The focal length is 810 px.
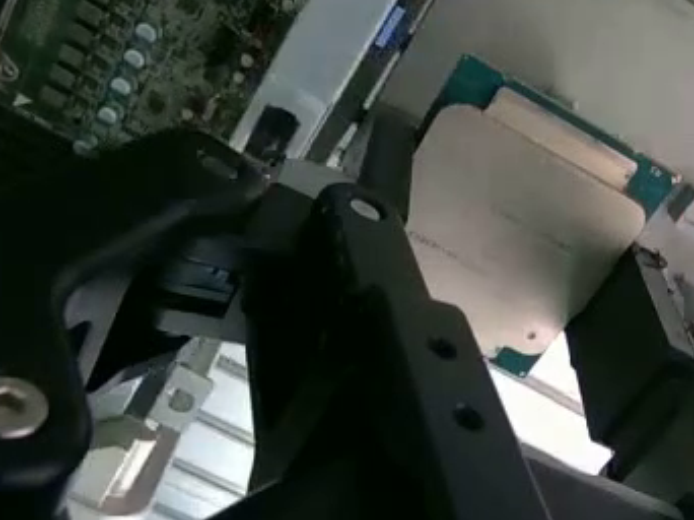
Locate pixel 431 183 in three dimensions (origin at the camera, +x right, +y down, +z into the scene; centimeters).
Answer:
(1.5, -1.3, 13.7)

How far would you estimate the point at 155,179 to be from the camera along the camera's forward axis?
0.102 m

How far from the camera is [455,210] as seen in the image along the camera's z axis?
13.9cm

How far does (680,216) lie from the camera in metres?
0.351

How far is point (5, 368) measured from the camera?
0.070 m

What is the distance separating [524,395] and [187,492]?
7.00 inches

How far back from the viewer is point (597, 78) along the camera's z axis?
33.9cm

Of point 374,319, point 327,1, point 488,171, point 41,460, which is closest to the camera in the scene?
point 41,460

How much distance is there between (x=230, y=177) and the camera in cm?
10.8

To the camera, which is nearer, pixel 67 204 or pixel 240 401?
pixel 67 204

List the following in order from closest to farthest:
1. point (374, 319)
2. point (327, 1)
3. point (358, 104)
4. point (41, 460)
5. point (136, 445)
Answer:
1. point (41, 460)
2. point (374, 319)
3. point (327, 1)
4. point (136, 445)
5. point (358, 104)

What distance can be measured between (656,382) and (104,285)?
0.082m

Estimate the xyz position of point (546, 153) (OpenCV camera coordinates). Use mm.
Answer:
(33, -18, 132)

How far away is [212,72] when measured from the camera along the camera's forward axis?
13.78 inches

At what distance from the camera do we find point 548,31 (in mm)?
333

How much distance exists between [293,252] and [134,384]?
0.547ft

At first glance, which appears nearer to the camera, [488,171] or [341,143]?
[488,171]

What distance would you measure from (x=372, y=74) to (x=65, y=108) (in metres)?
0.134

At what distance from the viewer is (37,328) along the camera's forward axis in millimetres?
75

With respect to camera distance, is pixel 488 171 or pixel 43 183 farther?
pixel 488 171

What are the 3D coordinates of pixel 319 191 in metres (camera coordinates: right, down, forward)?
(-0.004, -0.010, 0.115)

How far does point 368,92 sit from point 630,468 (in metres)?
0.261
